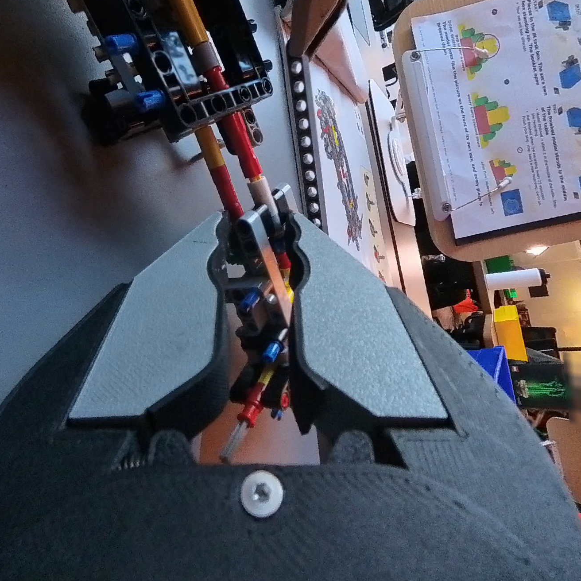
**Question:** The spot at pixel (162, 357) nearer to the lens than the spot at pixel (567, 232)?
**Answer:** Yes

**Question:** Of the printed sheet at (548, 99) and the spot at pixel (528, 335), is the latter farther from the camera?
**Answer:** Yes

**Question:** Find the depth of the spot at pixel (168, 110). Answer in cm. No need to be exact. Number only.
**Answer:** 10

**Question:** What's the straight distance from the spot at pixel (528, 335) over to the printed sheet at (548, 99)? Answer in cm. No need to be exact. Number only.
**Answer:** 285

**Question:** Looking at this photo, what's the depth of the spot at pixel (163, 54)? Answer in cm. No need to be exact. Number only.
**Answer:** 10

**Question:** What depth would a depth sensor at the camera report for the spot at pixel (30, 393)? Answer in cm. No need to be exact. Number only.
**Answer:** 7

